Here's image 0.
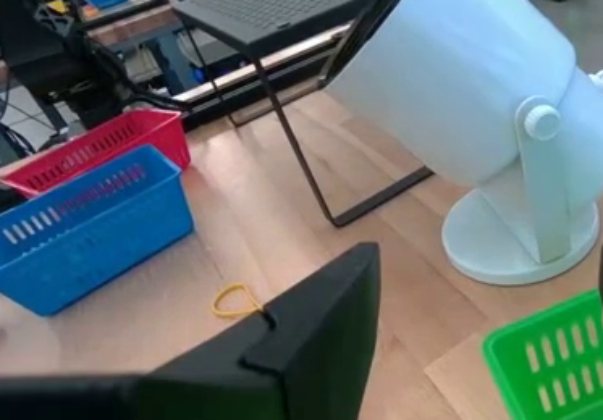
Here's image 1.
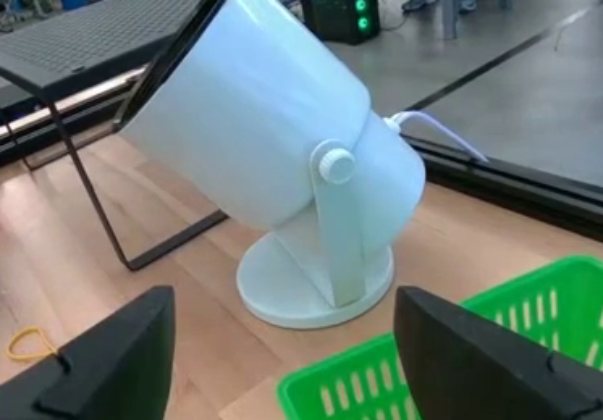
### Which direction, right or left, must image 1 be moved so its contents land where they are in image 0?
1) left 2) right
2)

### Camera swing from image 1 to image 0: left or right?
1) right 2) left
2)

